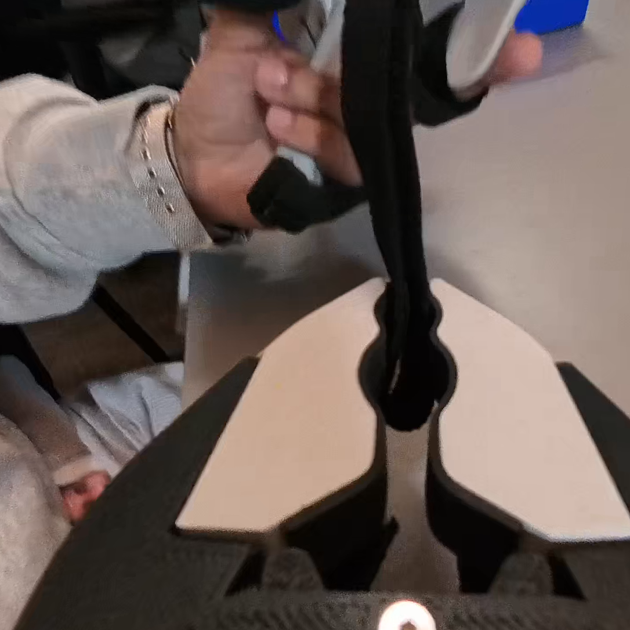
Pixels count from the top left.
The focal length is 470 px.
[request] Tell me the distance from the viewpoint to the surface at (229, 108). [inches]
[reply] approx. 8.3 inches
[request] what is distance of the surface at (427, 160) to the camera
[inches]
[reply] approx. 12.3 inches
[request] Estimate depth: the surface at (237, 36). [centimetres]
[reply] approx. 19.4 centimetres
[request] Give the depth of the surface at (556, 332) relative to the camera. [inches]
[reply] approx. 7.8 inches
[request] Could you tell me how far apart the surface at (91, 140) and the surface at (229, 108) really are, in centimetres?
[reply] approx. 7.7 centimetres
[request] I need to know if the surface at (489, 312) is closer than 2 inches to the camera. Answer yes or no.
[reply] no
